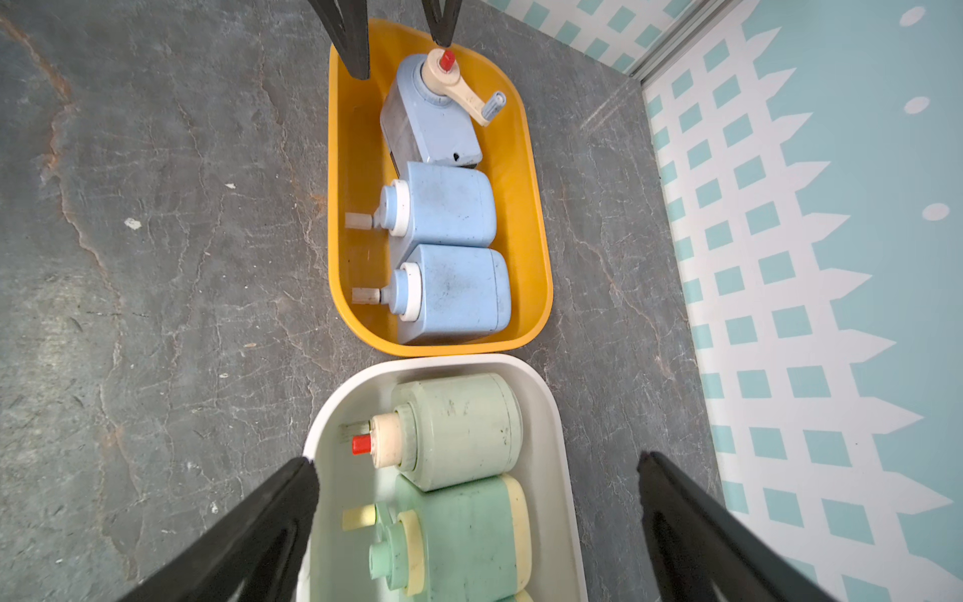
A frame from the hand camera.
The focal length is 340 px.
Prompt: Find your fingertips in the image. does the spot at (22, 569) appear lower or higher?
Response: Lower

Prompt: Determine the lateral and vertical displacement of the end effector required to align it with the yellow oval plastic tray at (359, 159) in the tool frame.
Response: Left 102 mm, up 53 mm

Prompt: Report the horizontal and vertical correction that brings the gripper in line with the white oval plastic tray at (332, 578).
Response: Left 89 mm, down 155 mm

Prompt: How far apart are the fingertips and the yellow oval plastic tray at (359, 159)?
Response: About 269 mm

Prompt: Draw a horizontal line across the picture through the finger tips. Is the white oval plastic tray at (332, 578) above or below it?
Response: Below

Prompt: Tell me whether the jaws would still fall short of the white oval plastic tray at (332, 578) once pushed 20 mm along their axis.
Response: Yes

